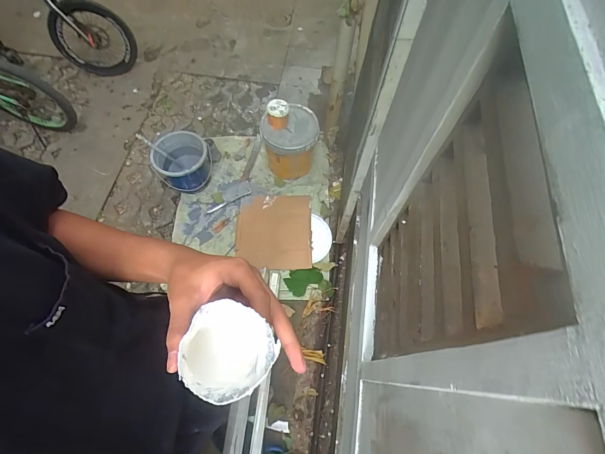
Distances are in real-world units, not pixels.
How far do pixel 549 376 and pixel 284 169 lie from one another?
62.91 inches

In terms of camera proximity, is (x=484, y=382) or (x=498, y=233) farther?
(x=498, y=233)

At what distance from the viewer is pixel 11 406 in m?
0.228

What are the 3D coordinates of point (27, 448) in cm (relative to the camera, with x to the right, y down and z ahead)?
(-20.5, 16.5, 23.3)

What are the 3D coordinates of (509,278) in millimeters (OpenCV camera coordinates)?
(221, 54, 333)

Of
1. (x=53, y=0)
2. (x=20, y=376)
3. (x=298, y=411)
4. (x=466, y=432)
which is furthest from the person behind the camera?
(x=53, y=0)

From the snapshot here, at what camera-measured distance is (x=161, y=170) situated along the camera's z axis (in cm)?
151.3

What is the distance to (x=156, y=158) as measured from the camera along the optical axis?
1.566 metres

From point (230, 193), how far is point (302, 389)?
103.8 cm

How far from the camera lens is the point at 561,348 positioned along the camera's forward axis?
223mm

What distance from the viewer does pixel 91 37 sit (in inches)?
68.07

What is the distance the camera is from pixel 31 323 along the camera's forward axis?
0.822ft

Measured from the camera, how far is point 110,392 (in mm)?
326

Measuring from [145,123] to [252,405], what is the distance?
1.637 metres

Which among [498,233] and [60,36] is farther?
[60,36]

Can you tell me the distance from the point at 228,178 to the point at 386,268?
1144 mm

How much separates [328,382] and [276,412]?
9.87 inches

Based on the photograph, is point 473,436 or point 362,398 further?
point 362,398

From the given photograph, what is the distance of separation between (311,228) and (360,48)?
142.7 centimetres

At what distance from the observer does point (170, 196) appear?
171.8 centimetres

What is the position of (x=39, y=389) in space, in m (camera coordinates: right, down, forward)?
(-0.210, 0.130, 0.250)

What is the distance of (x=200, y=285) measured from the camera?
307 millimetres

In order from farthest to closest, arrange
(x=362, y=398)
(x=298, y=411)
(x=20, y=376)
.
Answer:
(x=298, y=411) > (x=362, y=398) > (x=20, y=376)
